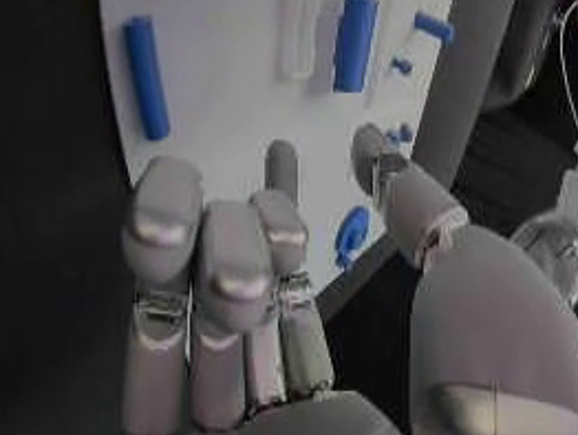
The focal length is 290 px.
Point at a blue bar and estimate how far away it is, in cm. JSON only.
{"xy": [140, 38], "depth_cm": 10.3}
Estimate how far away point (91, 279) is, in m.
0.150
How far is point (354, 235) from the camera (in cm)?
38.6
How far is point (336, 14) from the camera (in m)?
0.204
